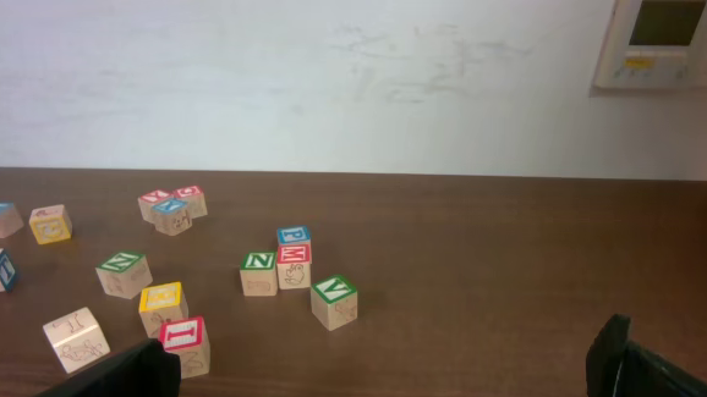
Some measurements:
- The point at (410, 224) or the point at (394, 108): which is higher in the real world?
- The point at (394, 108)
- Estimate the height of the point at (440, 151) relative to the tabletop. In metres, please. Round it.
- 0.04 m
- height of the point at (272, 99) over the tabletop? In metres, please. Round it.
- 0.12 m
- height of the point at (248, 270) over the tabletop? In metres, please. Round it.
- 0.03 m
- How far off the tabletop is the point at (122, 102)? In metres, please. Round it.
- 0.11 m
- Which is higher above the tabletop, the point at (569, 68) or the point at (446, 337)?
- The point at (569, 68)
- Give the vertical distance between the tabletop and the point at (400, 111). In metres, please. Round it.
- 0.10 m
